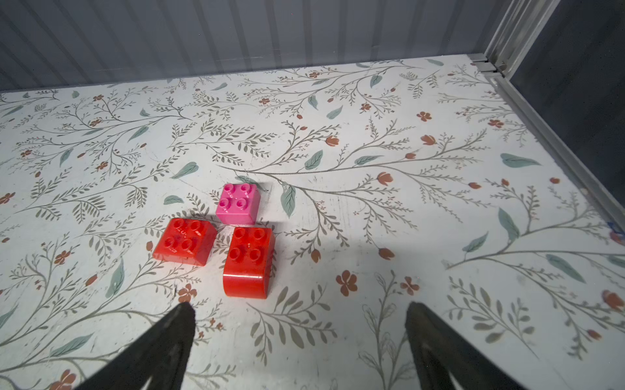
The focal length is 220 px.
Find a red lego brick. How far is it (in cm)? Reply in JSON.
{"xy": [185, 244], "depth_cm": 18.1}
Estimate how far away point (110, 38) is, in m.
0.373
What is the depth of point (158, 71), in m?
0.405
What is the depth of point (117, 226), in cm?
22.1
